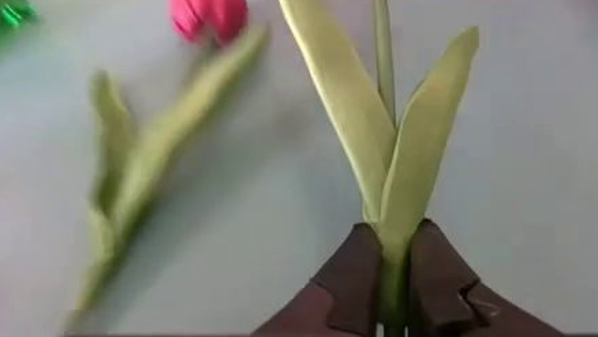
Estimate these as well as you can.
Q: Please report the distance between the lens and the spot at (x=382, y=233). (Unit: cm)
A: About 9.8 cm from the camera.
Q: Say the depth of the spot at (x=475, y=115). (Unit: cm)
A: That's 17.3 cm.
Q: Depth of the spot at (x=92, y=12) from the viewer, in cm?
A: It's 24.0 cm away.
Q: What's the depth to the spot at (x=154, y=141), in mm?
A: Depth: 165 mm.
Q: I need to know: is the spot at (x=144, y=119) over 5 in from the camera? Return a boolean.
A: True
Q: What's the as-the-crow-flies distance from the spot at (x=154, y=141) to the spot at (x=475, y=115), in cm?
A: ~12.4 cm
